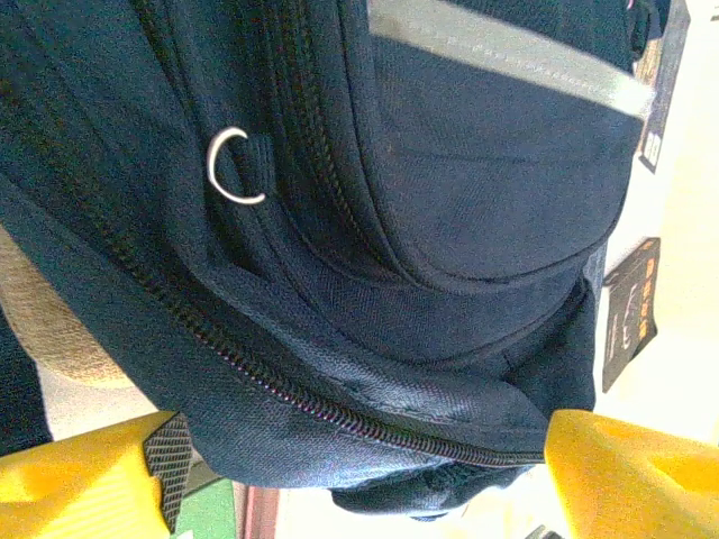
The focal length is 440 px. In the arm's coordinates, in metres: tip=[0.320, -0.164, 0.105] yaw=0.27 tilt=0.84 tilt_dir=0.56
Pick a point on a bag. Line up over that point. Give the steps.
Bag: pixel (361, 308)
Spot straight below the gripper: (360, 429)
Error right in the picture ≈ 0.010 m
Error up in the picture ≈ 0.022 m
Picture right, in the arm's axes = (cos(yaw), sin(yaw)) = (cos(0.27), sin(0.27)) = (0.964, 0.267)
Picture up, in the arm's axes = (-sin(yaw), cos(yaw)) = (-0.267, 0.964)
Move = error right × picture right + error up × picture up = 0.010 × (0.964, 0.267) + 0.022 × (-0.267, 0.964) = (0.004, 0.024) m
Goal = tip + move = (0.320, -0.164) + (0.004, 0.024) = (0.324, -0.140) m
Length of the move = √(0.004² + 0.024²) = 0.024 m
Lined up before the move (within 0.02 m)? 0.024 ≥ 0.02, so no
